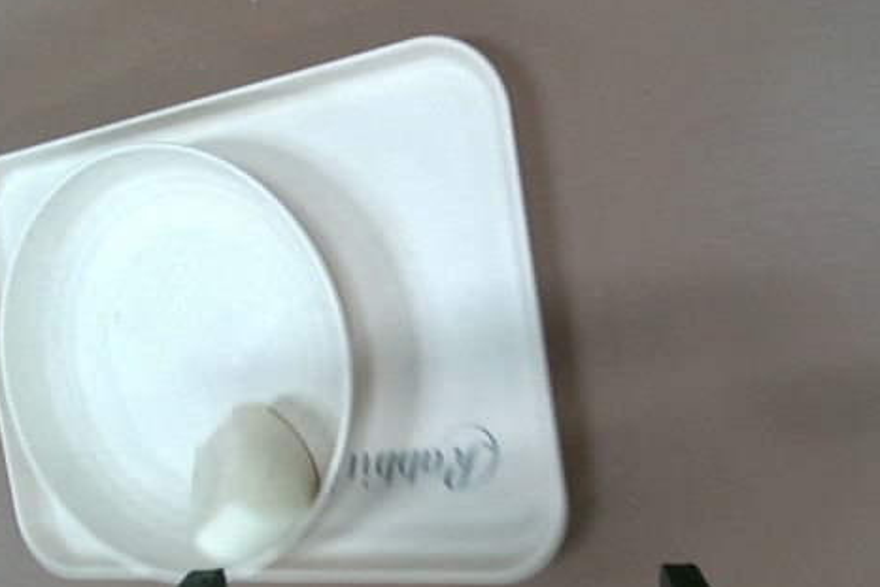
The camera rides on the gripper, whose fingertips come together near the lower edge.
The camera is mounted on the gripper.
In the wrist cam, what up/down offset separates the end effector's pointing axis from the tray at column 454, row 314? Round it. Nudge it 0.04 m up.
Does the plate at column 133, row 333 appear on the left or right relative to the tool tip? It's left for the plate at column 133, row 333.
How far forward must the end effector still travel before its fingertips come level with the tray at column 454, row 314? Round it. Roughly 0.14 m ahead of the tips.
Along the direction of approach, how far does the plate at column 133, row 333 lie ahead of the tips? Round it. About 0.20 m along the axis.
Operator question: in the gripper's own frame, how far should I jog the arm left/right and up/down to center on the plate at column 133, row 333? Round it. Shift 0.16 m left and 0.03 m up.
